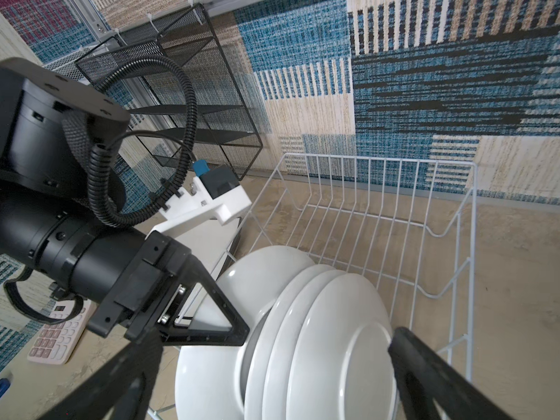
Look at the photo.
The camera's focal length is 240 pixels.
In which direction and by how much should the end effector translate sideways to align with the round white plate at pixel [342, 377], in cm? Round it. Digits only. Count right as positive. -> +6
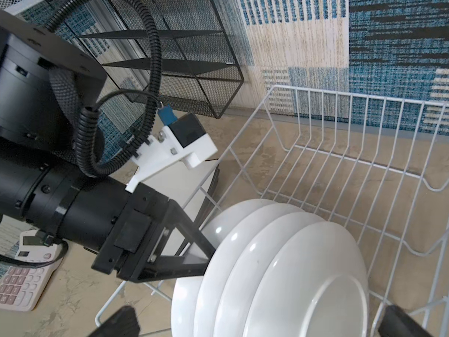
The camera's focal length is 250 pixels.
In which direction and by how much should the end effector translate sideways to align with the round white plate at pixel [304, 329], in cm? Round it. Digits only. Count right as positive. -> +4
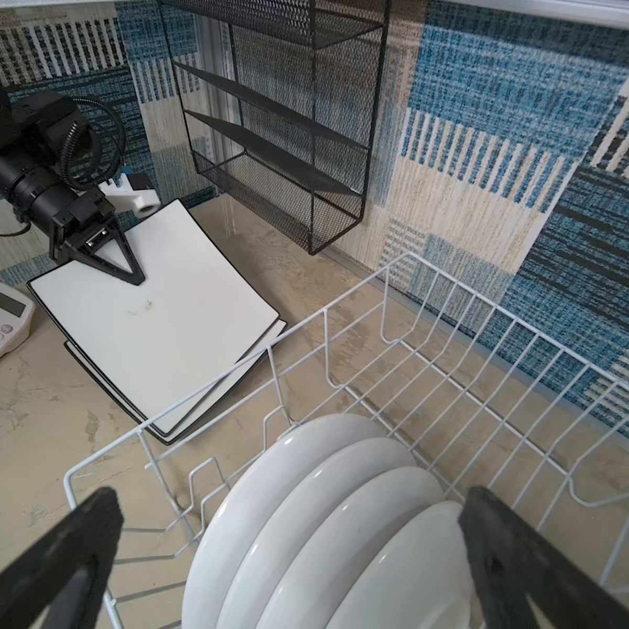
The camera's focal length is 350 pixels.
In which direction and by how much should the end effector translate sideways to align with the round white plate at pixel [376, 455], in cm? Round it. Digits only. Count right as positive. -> +6
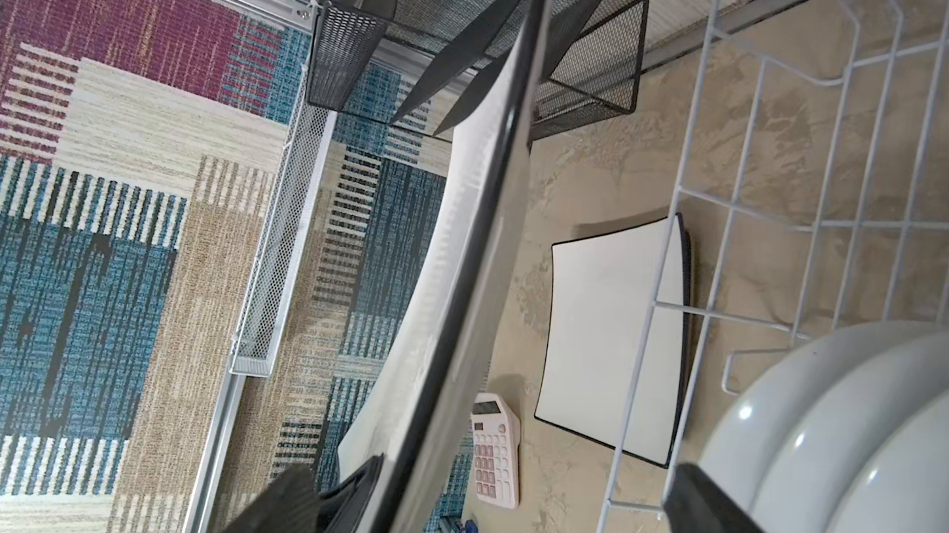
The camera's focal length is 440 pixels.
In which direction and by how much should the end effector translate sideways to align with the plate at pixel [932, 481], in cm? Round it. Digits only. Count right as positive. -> +14
